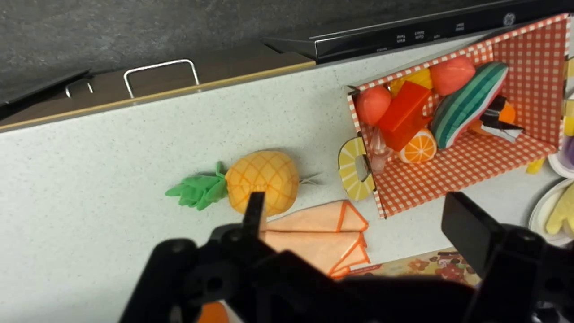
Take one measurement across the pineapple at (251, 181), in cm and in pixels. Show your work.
Actual size ≈ 14.1 cm
Edges: (191, 176), (298, 186)
Size in the image = √((298 - 191)² + (186 - 176)²) = 107 px
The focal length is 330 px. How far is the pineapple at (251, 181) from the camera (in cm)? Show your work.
Depth = focal length × actual size / size in the image = 330 × 14.1 / 107 = 43.5 cm
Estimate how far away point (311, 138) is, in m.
0.469
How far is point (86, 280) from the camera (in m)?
0.485
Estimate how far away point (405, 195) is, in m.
0.440
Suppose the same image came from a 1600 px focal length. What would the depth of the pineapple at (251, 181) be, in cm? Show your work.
Depth = focal length × actual size / size in the image = 1600 × 14.1 / 107 = 210.8 cm
